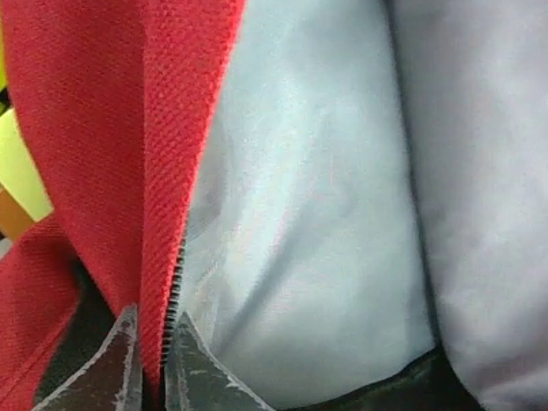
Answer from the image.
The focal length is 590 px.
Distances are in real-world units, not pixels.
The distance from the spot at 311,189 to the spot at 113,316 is 9.8 centimeters.
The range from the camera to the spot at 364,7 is 22.8 centimeters.
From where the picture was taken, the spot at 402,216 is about 25.9 centimeters away.
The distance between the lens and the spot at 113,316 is 15.3 centimeters.
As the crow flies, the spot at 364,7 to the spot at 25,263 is 15.3 centimeters.
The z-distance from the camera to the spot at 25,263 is 14.8 centimeters.
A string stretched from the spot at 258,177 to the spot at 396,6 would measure 8.4 centimeters.
